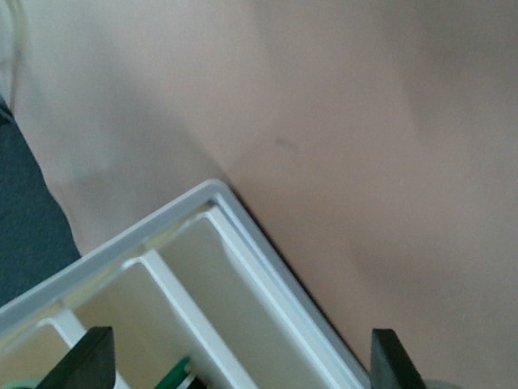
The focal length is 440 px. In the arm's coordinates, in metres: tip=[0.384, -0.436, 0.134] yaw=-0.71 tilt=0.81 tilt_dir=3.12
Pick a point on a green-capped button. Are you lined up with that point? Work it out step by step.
Green-capped button: pixel (177, 380)
Going straight down, the gripper lands at: (402, 190)
Offset right in the image ≈ -0.114 m
Offset up in the image ≈ -0.167 m
Image right, in the arm's axes = (cos(yaw), sin(yaw)) = (cos(-0.71), sin(-0.71)) = (0.758, -0.652)
Image up, in the arm's axes = (-sin(yaw), cos(yaw)) = (0.652, 0.758)
Move = offset right × image right + offset up × image up = -0.114 × (0.758, -0.652) + (-0.167) × (0.652, 0.758) = (-0.195, -0.052) m
Goal = tip + move = (0.384, -0.436) + (-0.195, -0.052) = (0.189, -0.488) m
Length of the move = √((-0.195)² + (-0.052)²) = 0.202 m
Lined up (within 0.02 m)? 0.202 ≥ 0.02, so no
